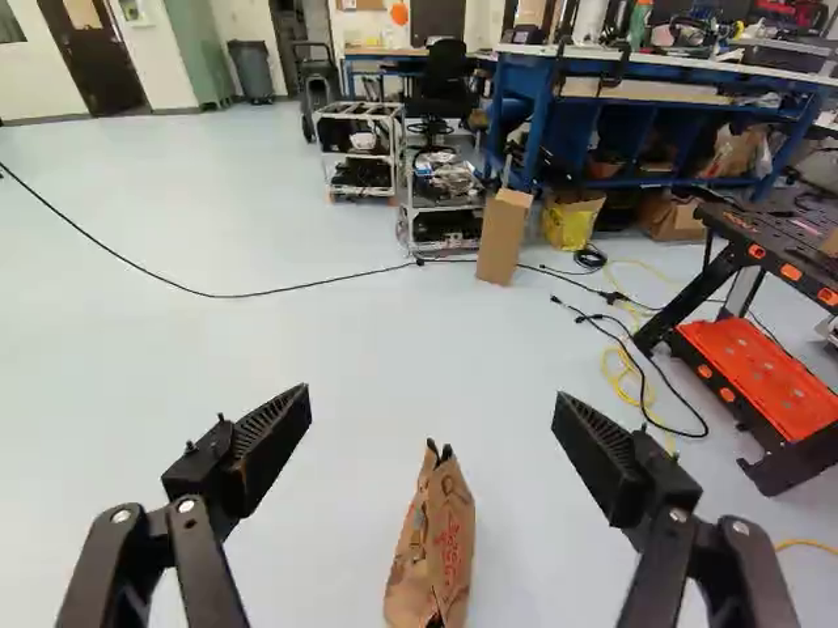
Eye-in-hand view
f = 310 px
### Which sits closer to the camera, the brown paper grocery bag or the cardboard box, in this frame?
The brown paper grocery bag.

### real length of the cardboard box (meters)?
0.47 meters.

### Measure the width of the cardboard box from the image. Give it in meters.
0.20 meters.

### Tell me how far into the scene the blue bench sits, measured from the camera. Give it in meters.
1.50 meters.

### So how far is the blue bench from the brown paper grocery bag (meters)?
2.08 meters.

